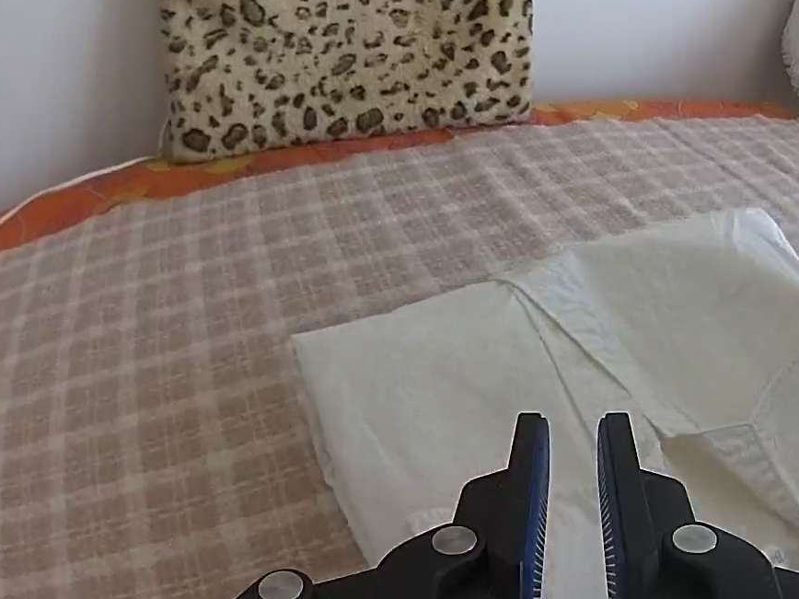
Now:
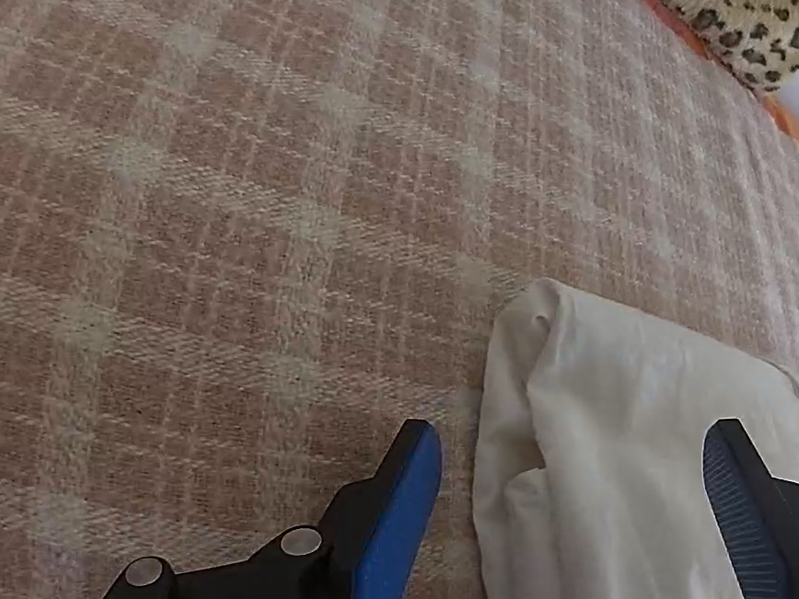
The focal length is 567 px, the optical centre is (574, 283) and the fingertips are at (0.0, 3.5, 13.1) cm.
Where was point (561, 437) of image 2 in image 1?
[326, 411]
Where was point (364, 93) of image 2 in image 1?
[207, 337]
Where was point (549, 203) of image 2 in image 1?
[327, 315]
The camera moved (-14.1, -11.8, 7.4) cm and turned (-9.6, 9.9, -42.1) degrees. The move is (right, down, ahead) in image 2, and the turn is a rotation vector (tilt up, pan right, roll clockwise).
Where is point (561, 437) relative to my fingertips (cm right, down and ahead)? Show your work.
Match in image 1: (326, 411)
Lens distortion: noticeable, but triangulation still works here
Corrected for the turn = (326, 411) rotated by (9.6, -9.9, 42.1) degrees = (215, 74)
Parallax in y = 74 − 437 = -363 px
Pixels from centre = 74 − 283 = -209 px
Depth = (focal length × move down − pixels from centre × move ahead) ÷ parallax = (567 × (-11.8) − (-209) × 7.4) ÷ (-363) = (-6690.6 − (-1546.6)) ÷ (-363) = -5144 ÷ (-363) = 14.2 cm
Right of the camera ≈ -0.4 cm
Down from the camera ≈ 4.0 cm
From the fingertips = (right, down, depth) − fingertips = (-0.4, 4.0, 14.2) − (0.0, 3.5, 13.1) = (-0.4, 0.5, 1.1) cm
Is that point where the fingertips would close? maybe
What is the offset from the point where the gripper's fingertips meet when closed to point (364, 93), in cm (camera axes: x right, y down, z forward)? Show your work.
Match in image 1: (207, 337)
Lens distortion: too large to triangulate
Estimated depth ≈ 15.3 cm
Right of the camera ≈ -6.2 cm
Down from the camera ≈ -5.6 cm
From the fingertips = (right, down, depth) − fingertips = (-6.2, -5.6, 15.3) − (0.0, 3.5, 13.1) = (-6.2, -9.1, 2.2) cm
Is that point where the fingertips would close? no
